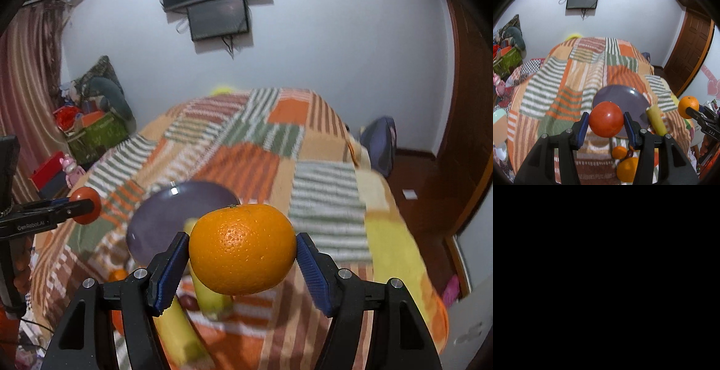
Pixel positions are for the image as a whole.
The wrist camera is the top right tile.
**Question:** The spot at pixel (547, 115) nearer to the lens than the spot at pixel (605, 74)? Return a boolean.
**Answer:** True

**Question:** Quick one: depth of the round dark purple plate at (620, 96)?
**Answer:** 29.0 cm

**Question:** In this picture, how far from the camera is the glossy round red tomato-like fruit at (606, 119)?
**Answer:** 10.1 cm

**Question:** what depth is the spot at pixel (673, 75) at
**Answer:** 158.6 cm

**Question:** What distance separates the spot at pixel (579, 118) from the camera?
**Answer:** 22.4 cm

